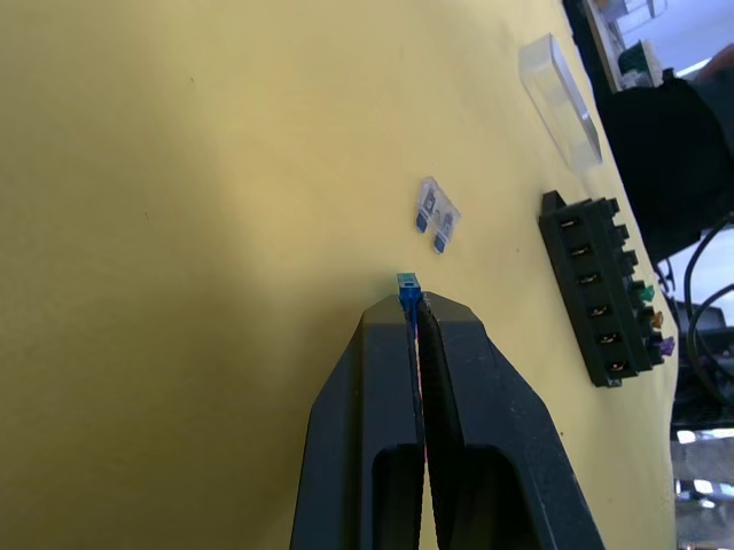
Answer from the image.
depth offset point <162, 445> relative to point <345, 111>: -5 cm
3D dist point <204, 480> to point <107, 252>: 4 cm
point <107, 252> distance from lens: 7 cm
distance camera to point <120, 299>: 7 cm
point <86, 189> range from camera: 7 cm
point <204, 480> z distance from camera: 7 cm
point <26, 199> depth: 6 cm
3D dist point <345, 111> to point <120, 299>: 8 cm
